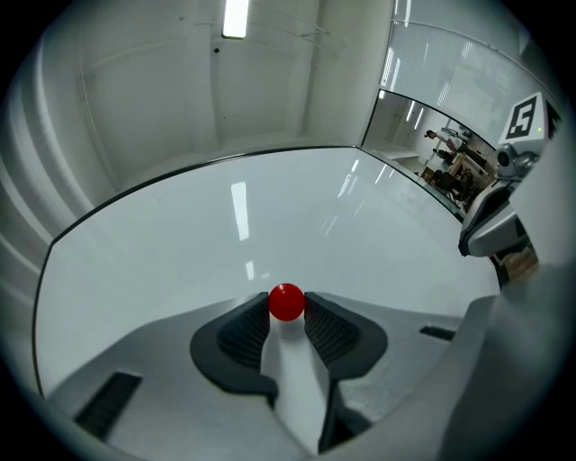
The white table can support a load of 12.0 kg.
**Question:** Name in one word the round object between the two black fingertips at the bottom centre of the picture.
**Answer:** Ball

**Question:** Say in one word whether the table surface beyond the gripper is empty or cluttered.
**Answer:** Empty

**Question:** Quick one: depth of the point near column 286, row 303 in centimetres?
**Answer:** Roughly 9.5 cm.

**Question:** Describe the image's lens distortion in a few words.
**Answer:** Strong fisheye distortion with dark corners

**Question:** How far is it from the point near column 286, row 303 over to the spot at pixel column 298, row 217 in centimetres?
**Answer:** That's roughly 13.1 cm.

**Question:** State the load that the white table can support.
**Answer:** The white table can support 12.0 kg.

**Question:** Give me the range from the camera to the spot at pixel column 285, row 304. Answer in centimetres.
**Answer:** It's 9.5 cm away.

